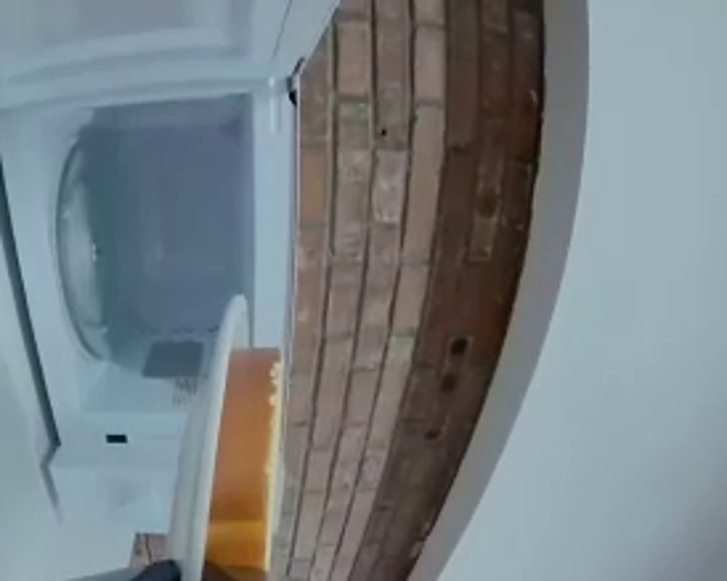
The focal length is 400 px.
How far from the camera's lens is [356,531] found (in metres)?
0.87

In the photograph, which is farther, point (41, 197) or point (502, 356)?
point (502, 356)

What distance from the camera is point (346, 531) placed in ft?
2.81

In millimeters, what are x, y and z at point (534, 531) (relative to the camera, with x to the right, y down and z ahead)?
(409, 488, 831)

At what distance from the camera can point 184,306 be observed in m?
0.55

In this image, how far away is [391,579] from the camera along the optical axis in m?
0.97

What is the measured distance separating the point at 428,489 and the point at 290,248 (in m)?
0.75

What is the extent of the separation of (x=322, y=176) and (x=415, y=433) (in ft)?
1.70

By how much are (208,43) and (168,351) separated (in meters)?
0.38

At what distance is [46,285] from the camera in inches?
10.71

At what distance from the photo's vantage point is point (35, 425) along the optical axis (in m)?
0.28

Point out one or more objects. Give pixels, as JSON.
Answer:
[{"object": "plate", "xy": [195, 444]}]

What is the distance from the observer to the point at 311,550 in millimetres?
852

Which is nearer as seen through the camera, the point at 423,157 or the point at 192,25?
the point at 192,25

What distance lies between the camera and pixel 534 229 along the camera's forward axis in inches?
27.03

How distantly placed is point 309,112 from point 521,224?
1.306 ft

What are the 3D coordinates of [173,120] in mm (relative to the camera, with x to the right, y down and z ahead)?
(-217, -223, 458)

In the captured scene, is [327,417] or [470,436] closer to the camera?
[327,417]
